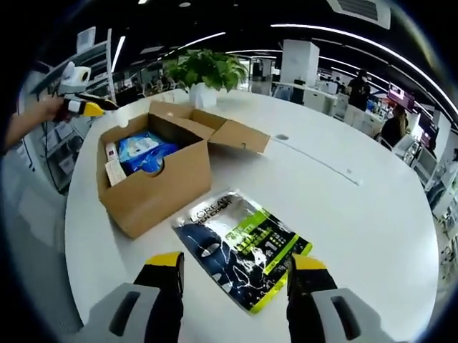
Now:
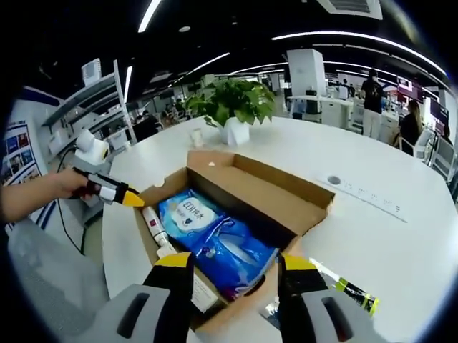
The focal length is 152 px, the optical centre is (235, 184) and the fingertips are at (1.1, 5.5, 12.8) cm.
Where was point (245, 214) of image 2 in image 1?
[179, 140]
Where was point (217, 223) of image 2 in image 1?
[156, 147]
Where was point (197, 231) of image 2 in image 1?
[141, 154]
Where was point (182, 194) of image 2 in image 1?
[140, 135]
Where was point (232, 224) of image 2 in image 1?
[165, 145]
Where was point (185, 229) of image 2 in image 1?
[133, 155]
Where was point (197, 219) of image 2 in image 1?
[144, 148]
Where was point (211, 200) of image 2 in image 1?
[160, 137]
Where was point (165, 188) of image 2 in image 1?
[128, 128]
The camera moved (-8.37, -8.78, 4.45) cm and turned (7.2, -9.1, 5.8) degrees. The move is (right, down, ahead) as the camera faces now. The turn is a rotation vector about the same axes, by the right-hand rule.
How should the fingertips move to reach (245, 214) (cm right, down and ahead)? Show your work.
In image 1: (179, 140)
Lens distortion: too large to triangulate
Depth ≈ 22.3 cm
Right of the camera ≈ 1.6 cm
Down from the camera ≈ 4.6 cm
From the fingertips = (right, down, depth) - fingertips = (1.6, 4.6, 22.3) - (1.1, 5.5, 12.8) = (0.5, -0.9, 9.5) cm
Would closing now pinch that exact spot? no
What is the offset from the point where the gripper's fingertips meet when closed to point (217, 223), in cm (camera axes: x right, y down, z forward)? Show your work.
In image 1: (156, 147)
Lens distortion: too large to triangulate
Depth ≈ 24.5 cm
Right of the camera ≈ -2.8 cm
Down from the camera ≈ 6.5 cm
From the fingertips = (right, down, depth) - fingertips = (-2.8, 6.5, 24.5) - (1.1, 5.5, 12.8) = (-3.9, 1.0, 11.7) cm
Would closing now pinch that exact spot? no
